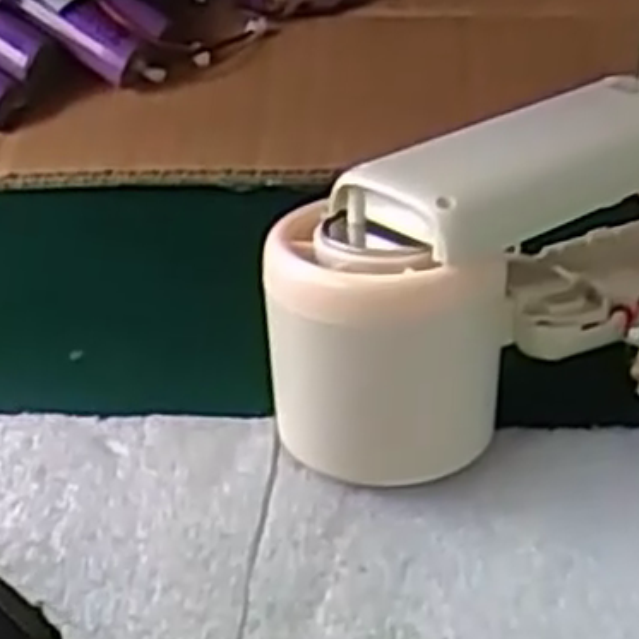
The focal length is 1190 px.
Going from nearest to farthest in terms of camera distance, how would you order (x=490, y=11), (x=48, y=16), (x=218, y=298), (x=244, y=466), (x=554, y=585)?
(x=554, y=585) < (x=244, y=466) < (x=218, y=298) < (x=48, y=16) < (x=490, y=11)

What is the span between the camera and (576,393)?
301mm

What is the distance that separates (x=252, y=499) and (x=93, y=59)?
18.8 centimetres

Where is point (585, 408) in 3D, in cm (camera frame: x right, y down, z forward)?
(6.7, 2.3, 30.0)

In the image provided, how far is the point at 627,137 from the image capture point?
0.299 meters

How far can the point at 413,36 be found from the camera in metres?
0.453

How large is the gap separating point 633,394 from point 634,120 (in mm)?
70

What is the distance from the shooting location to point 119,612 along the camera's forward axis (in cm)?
26.1

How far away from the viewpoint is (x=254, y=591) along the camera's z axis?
264 millimetres

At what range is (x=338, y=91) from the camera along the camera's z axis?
43.4 centimetres

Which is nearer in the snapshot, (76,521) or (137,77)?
(76,521)

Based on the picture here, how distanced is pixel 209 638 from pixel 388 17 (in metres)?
0.275

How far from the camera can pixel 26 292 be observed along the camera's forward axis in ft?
1.196

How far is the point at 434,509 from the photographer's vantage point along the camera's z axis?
0.280 meters

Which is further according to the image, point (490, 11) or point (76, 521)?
point (490, 11)

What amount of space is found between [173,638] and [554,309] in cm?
12.1

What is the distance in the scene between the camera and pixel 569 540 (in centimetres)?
27.2

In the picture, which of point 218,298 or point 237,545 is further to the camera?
point 218,298

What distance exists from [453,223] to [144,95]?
0.185 meters

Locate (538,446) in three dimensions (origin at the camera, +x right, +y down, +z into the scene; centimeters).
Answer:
(5.5, 3.2, 29.6)

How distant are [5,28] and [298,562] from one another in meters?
0.219

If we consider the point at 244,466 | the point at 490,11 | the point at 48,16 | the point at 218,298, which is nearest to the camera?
the point at 244,466

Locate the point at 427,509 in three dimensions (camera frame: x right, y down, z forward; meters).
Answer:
(0.026, 0.045, 0.280)
